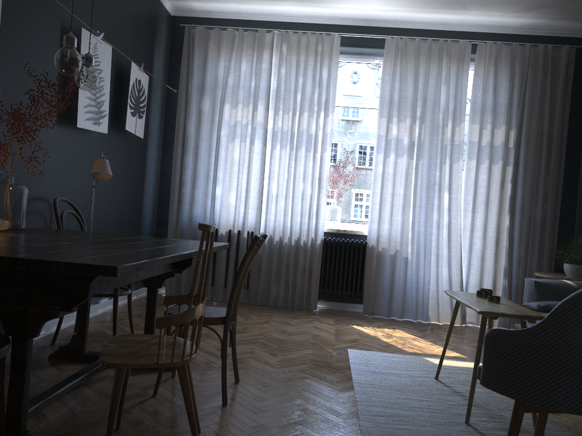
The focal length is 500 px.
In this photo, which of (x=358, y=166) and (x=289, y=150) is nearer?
(x=289, y=150)

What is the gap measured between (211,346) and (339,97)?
314 cm

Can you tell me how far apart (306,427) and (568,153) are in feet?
14.0

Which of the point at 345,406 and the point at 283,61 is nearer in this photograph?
the point at 345,406

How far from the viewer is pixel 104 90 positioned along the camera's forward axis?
148 inches

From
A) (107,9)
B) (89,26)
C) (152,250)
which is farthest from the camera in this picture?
(107,9)

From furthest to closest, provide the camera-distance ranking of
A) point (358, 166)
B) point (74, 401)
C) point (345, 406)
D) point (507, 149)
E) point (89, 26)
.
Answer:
point (358, 166) > point (507, 149) > point (89, 26) > point (345, 406) > point (74, 401)

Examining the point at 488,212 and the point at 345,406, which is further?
the point at 488,212

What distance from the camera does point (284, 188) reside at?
5.09 m

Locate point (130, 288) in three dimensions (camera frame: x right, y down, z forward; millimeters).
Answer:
(-1089, 425, 3419)

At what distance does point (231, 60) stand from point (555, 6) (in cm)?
306

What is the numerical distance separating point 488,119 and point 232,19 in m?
2.81

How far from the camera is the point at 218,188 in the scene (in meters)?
5.17

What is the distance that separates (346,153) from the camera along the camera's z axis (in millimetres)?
4924

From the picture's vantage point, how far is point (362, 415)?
7.77 feet

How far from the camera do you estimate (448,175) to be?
16.3 ft

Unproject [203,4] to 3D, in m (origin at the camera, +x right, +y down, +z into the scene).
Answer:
(-0.88, -2.25, 5.10)

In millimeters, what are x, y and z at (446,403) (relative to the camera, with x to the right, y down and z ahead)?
(810, 924, 2625)

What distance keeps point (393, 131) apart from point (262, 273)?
6.31 ft

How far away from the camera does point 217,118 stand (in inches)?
203

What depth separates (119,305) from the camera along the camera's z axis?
4.48 meters

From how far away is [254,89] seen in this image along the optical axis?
16.7 feet

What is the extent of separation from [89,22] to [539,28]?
4193 mm
